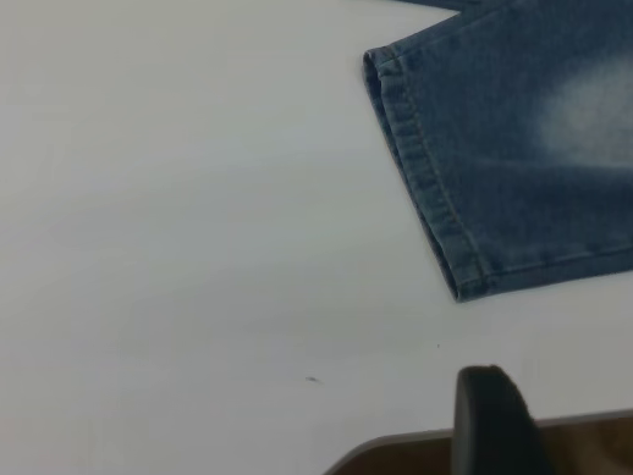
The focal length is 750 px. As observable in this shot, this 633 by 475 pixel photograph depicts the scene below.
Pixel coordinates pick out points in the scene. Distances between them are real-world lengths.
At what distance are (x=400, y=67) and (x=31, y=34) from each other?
0.239 meters

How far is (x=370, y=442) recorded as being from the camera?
386mm

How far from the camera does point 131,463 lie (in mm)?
393

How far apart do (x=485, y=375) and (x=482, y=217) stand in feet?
0.971

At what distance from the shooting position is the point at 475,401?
0.115 meters

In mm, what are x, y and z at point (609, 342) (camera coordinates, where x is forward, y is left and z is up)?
(393, -152, -55)

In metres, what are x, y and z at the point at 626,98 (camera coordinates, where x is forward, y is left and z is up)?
(0.426, -0.174, 0.078)

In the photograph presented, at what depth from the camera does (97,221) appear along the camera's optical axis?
433mm

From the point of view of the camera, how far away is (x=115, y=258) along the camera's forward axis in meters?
0.425

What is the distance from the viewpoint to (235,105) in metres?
0.451

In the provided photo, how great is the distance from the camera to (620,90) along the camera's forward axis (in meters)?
0.427

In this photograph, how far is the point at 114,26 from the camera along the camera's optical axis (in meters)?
0.483

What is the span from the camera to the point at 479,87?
0.433m

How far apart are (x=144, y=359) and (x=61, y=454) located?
0.064 m

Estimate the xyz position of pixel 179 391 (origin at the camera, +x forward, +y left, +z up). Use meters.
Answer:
(0.401, 0.074, -0.083)

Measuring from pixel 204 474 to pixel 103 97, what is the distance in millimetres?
234

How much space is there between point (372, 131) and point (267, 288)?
0.110 meters

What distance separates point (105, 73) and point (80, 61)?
0.021 meters
